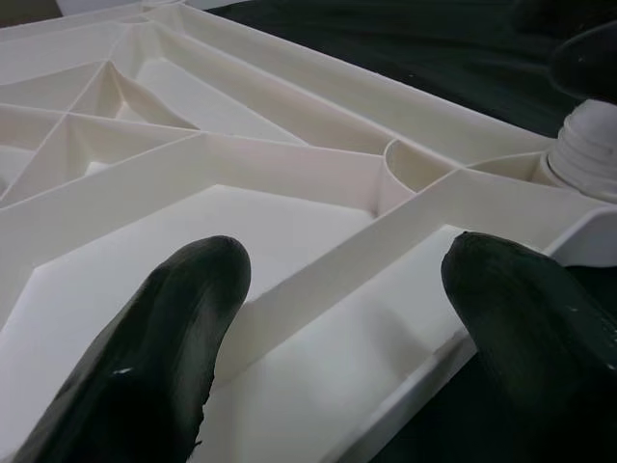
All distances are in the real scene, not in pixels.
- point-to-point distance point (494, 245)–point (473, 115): 5.5 cm
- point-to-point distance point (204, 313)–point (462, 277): 5.4 cm
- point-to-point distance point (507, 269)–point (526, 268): 0.3 cm
